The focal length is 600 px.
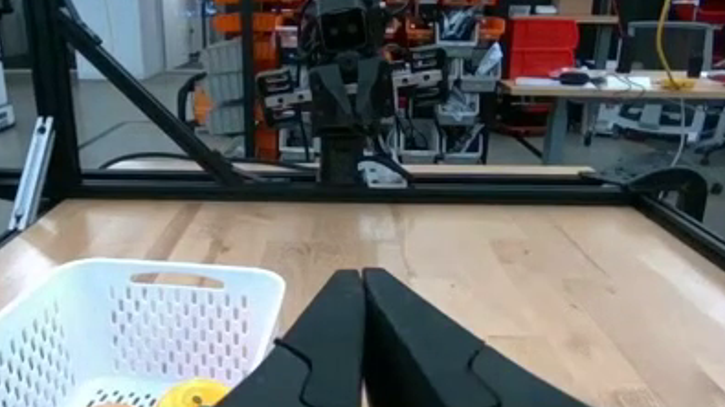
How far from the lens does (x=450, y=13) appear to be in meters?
2.172

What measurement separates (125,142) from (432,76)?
3.065m

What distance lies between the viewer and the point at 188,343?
36.7cm

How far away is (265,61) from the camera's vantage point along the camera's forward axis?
8.009 ft

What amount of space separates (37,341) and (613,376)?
37.1cm

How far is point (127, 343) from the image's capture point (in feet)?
1.212

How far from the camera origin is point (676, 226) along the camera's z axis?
67.7 cm

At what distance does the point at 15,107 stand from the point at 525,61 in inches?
126.79

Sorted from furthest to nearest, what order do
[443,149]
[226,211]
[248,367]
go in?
[443,149]
[226,211]
[248,367]

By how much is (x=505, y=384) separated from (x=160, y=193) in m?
0.718

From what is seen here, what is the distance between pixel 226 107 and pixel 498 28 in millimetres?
1218

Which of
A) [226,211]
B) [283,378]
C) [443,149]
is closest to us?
[283,378]

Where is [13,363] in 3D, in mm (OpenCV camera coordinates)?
(-187, 86, 298)

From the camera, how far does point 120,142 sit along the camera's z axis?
3286 millimetres

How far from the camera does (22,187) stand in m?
0.640

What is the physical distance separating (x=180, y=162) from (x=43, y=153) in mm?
200

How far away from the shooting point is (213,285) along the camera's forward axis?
0.435 metres

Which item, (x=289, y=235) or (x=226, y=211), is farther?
(x=226, y=211)

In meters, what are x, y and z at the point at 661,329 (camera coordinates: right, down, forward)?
(0.229, 0.097, 0.484)

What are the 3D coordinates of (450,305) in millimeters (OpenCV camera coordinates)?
(71, 85, 506)

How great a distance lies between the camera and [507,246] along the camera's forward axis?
2.065 ft

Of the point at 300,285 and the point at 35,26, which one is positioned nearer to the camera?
the point at 300,285

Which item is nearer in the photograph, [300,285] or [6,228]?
[300,285]
